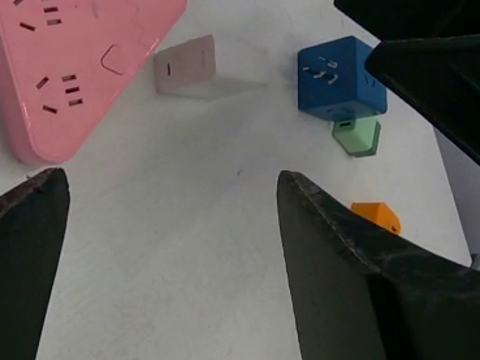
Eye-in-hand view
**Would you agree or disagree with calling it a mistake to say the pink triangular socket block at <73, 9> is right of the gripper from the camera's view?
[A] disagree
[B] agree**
B

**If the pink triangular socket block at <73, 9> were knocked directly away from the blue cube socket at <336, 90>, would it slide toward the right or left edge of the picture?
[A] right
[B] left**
B

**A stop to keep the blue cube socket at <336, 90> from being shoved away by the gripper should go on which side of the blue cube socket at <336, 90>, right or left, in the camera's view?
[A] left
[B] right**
B

